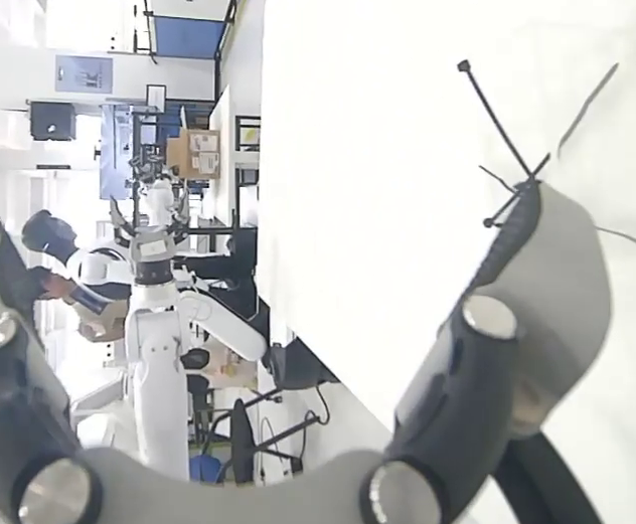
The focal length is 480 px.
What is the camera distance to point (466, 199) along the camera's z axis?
29.3cm

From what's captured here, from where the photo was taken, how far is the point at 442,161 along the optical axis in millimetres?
313

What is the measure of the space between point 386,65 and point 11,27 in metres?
5.835

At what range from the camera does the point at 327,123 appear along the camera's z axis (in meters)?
0.513

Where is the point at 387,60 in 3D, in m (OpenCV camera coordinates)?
(0.059, -0.171, 0.375)

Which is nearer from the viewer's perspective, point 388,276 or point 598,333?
point 598,333

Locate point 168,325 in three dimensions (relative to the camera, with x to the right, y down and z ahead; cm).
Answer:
(-23.6, 9.6, 71.6)

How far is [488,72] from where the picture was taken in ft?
0.870

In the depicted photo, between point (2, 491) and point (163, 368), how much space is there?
0.692 m

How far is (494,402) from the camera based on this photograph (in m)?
0.075

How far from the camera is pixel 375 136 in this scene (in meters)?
0.407

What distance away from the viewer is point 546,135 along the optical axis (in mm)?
231

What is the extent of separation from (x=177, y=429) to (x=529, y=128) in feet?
2.231

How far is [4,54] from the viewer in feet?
11.228

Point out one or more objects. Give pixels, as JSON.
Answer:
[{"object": "zip ties", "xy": [489, 113]}]

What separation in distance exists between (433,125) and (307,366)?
5.997ft

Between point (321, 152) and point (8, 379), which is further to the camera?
point (321, 152)

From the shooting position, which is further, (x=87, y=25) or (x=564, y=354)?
(x=87, y=25)
